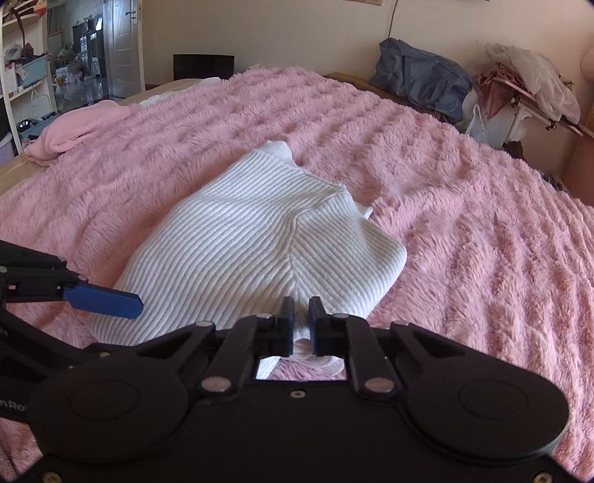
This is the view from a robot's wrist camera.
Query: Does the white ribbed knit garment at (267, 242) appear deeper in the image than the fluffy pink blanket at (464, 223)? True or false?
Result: False
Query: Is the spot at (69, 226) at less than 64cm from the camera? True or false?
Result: True
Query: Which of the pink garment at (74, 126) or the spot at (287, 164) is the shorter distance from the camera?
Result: The spot at (287, 164)
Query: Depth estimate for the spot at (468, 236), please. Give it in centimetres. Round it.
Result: Around 31cm
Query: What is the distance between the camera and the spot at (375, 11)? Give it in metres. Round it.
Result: Around 1.16m
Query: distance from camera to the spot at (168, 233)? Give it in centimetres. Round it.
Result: Around 21cm
